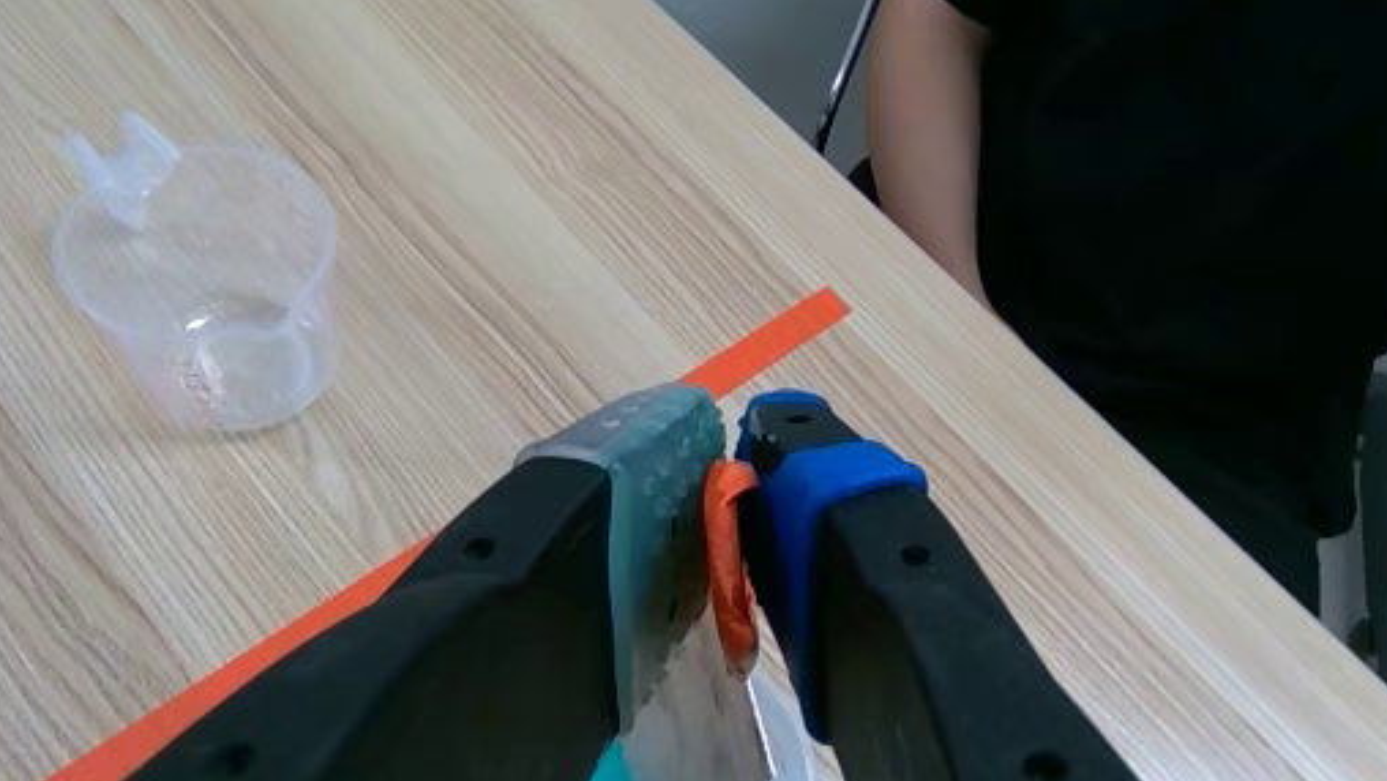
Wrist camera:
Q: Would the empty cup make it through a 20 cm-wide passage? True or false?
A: True.
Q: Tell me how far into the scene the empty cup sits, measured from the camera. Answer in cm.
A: 46.2 cm.
